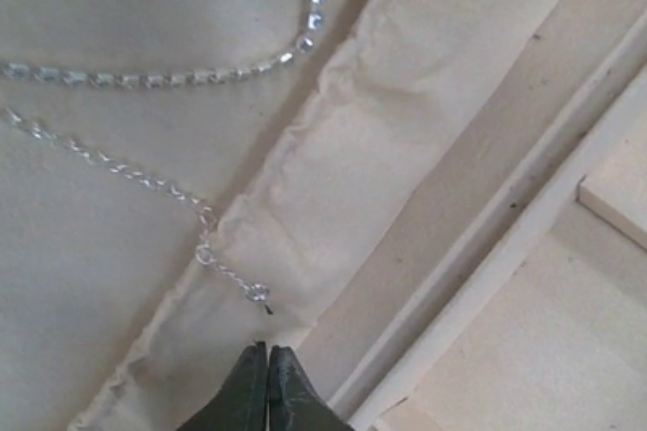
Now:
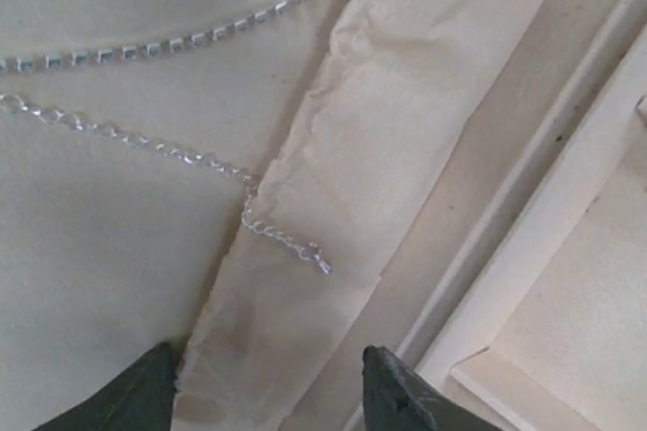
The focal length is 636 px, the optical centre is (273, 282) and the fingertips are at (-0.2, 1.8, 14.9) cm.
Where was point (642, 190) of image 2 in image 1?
[567, 260]
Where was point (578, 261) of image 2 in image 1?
[500, 322]
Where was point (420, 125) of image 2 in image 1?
[388, 174]
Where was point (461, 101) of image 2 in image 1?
[429, 155]
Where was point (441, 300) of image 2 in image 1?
[382, 352]
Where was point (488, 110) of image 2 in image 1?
[447, 168]
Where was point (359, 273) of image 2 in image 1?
[299, 315]
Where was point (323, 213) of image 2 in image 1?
[277, 254]
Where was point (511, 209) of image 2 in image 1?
[462, 268]
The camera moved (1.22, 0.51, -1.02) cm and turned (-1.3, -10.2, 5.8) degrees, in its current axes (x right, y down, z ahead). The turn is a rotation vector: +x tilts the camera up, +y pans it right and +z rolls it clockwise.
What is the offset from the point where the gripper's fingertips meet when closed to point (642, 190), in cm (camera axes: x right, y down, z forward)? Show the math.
Match in image 1: (567, 260)
Lens distortion: small
With the camera's turn undone = (567, 260) rotated by (1.3, 10.2, -5.8) degrees = (714, 203)
Parallax in x = 714 - 642 = 72 px
Pixels from centre = 714 - 273 = 441 px
Depth = (focal length · move right - pixels from centre · move ahead) / parallax = (636 · 1.22 - 441 · (-1.02)) / 72 = (775.92 - (-449.82)) / 72 = 1225.74 / 72 = 17.0 cm
Right of the camera ≈ 10.0 cm
Down from the camera ≈ -2.5 cm
From the fingertips = (right, down, depth) - fingertips = (10.0, -2.5, 17.0) - (-0.2, 1.8, 14.9) = (10.2, -4.3, 2.1) cm
Between the fingers? no
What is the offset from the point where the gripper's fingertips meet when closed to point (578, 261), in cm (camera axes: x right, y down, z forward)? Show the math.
Match in image 1: (500, 322)
Lens distortion: small
With the camera's turn undone = (500, 322) rotated by (1.3, 10.2, -5.8) degrees = (640, 279)
Parallax in x = 640 - 578 = 62 px
Pixels from centre = 640 - 273 = 367 px
Depth = (focal length · move right - pixels from centre · move ahead) / parallax = (636 · 1.22 - 367 · (-1.02)) / 62 = (775.92 - (-374.34)) / 62 = 1150.26 / 62 = 18.6 cm
Right of the camera = (x - centre x) · depth / focal length = (578 - 273) · 18.6 / 636 = 8.9 cm
Down from the camera = (y - centre y) · depth / focal length = (261 - 282) · 18.6 / 636 = -0.6 cm
From the fingertips = (right, down, depth) - fingertips = (8.9, -0.6, 18.6) - (-0.2, 1.8, 14.9) = (9.1, -2.4, 3.7) cm
Between the fingers? no
